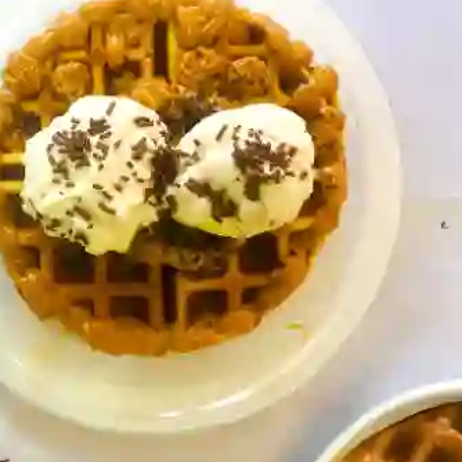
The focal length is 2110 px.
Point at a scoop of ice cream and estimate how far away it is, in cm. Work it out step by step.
Location: (97, 173)
Edge pixels: (58, 235), (139, 104)
Size in the image = √((139 - 58)² + (235 - 104)²) = 154 px
True size ≈ 6.9 cm
Distance from the camera = focal length × true size / size in the image = 2110 × 6.9 / 154 = 94.5 cm
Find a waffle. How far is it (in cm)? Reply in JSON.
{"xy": [183, 90], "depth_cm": 98.1}
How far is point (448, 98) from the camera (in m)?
1.081
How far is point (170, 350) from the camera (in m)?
1.008
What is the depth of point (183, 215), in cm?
95.0
